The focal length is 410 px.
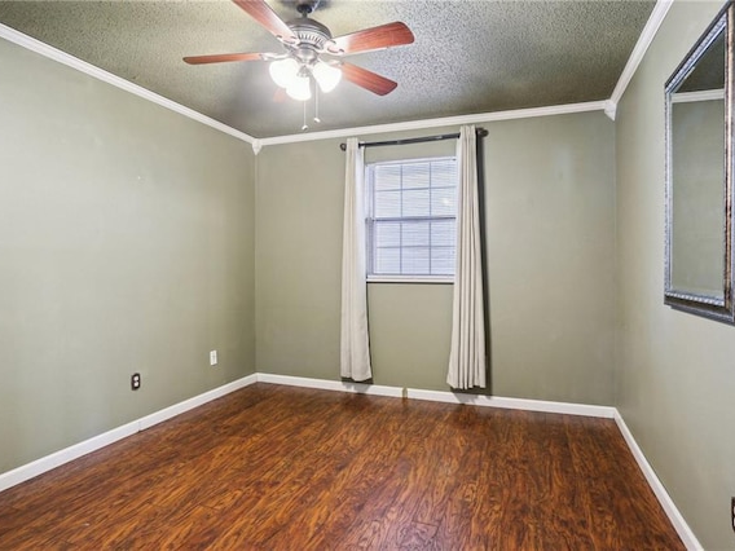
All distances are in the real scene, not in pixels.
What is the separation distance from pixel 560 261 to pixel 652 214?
1216 millimetres

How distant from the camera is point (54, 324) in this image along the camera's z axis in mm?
2557

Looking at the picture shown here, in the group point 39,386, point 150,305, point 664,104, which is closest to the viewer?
point 664,104

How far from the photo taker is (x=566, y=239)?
133 inches

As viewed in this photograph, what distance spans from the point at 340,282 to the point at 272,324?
89 centimetres

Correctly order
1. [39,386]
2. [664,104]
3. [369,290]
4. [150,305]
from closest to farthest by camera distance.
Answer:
[664,104] → [39,386] → [150,305] → [369,290]

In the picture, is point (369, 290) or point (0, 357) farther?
point (369, 290)

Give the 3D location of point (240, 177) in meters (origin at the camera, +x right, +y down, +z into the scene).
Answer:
(-1.26, -0.97, 4.15)

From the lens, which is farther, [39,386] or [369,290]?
[369,290]

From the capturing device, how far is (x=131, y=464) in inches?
101

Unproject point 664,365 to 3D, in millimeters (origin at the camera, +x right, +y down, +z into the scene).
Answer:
(1493, 452, 2049)

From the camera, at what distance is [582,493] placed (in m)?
2.19

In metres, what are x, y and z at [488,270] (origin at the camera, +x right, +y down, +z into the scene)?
(1.05, -0.04, 3.57)

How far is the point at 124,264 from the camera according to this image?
3.00m

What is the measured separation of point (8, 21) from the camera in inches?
87.7

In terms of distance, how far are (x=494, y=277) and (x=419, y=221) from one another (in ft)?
2.80

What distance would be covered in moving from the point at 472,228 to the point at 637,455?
6.41 ft

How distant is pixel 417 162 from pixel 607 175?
1.58 meters

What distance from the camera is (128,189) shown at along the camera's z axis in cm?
302

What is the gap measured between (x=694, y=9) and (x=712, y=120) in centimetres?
53

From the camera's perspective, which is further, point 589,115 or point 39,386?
point 589,115

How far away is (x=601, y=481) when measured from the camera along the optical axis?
90.4 inches

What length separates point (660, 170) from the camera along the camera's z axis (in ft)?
6.74
